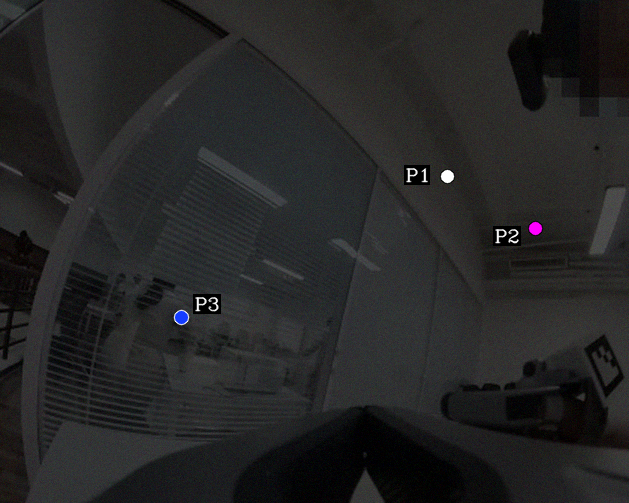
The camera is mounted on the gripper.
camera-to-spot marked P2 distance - 232 cm
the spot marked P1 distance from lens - 231 cm
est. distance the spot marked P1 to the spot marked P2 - 165 cm
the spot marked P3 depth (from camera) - 68 cm
